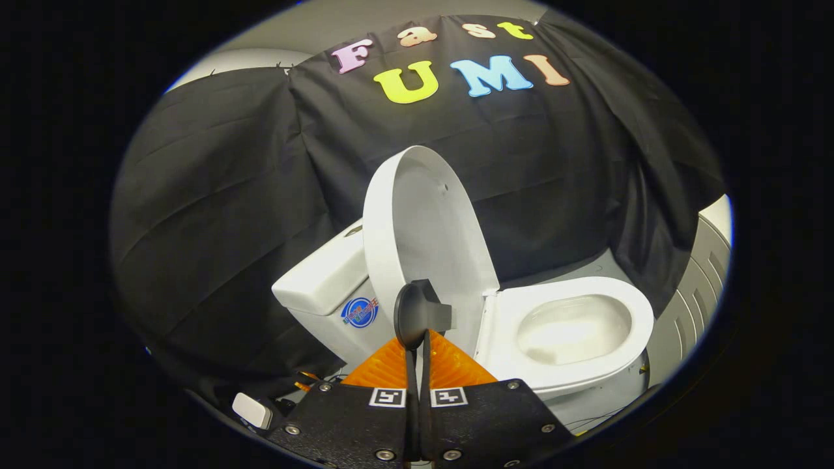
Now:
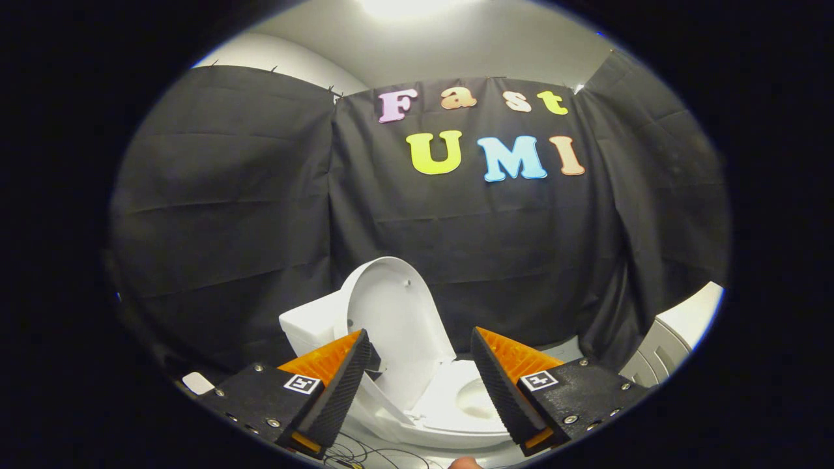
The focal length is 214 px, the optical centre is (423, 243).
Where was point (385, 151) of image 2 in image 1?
[355, 95]
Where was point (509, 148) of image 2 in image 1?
[486, 67]
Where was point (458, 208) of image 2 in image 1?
[450, 128]
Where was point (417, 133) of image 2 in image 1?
[383, 71]
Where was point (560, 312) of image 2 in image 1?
[586, 223]
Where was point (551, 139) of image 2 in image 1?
[526, 57]
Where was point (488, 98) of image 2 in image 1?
[448, 30]
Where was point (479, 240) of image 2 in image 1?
[483, 156]
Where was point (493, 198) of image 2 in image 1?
[484, 111]
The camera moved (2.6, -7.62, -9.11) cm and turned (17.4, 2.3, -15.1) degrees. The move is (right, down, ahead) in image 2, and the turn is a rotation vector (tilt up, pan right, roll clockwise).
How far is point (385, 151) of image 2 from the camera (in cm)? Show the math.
In image 1: (355, 95)
Lens distortion: too large to triangulate
Depth: about 115.5 cm
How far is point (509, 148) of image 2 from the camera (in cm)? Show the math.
In image 1: (486, 67)
Lens distortion: too large to triangulate
Depth: about 112.5 cm
